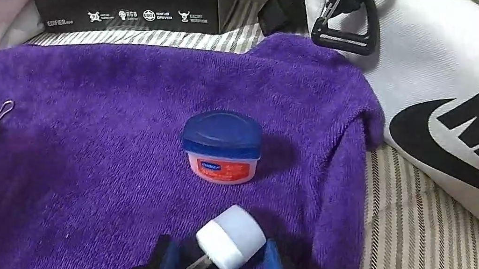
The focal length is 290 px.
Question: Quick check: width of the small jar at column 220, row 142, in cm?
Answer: 3.5 cm

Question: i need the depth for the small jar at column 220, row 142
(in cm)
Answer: 12.5 cm

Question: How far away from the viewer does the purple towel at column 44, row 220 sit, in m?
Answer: 0.139 m

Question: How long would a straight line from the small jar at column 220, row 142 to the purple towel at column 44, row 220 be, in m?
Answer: 0.109 m

